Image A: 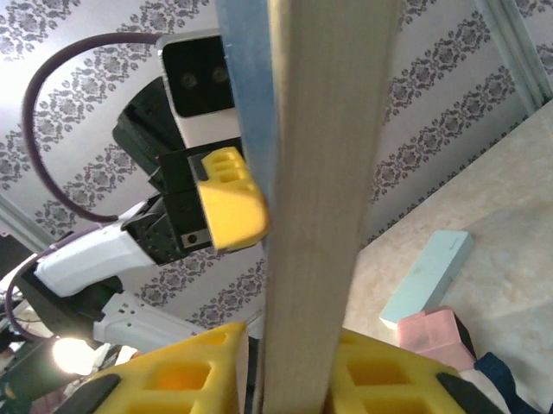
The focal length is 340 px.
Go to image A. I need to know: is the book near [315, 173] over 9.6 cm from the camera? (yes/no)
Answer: No.
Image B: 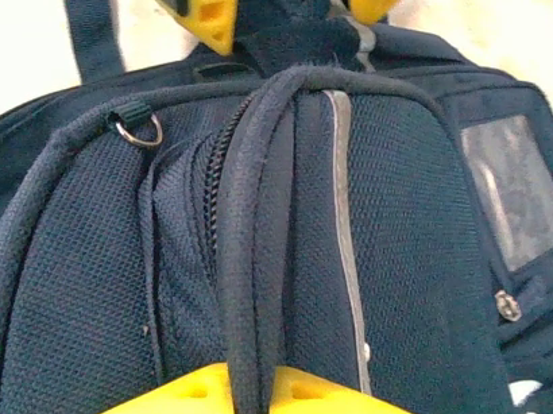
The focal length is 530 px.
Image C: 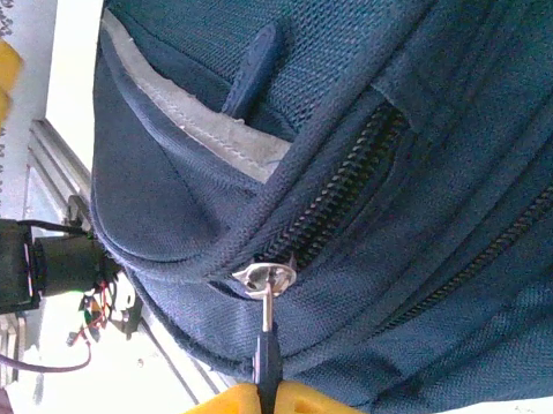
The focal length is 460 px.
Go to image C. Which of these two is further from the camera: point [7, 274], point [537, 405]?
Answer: Point [7, 274] is the farther one.
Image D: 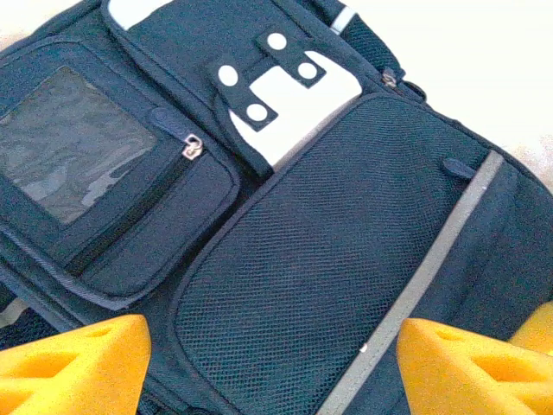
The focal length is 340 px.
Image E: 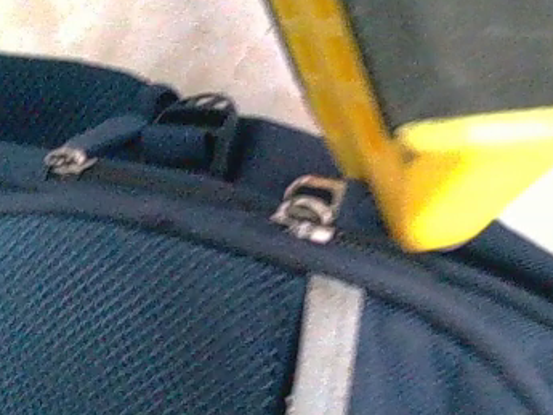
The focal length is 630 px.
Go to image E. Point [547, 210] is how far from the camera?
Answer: It's roughly 22.4 cm from the lens.
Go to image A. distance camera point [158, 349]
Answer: 43.2 cm.
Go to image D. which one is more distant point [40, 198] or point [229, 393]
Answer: Point [40, 198], I'd say.
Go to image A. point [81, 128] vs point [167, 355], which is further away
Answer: Point [81, 128], I'd say.
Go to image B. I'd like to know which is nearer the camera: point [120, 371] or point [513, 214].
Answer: Pretty sure it's point [120, 371].
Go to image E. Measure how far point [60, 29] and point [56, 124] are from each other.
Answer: ~12.6 cm
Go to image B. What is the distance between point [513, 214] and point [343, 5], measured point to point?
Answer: Estimated: 14.6 cm.
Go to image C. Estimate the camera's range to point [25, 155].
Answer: It's about 69.2 cm away.
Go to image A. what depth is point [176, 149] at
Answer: About 26.6 cm from the camera.
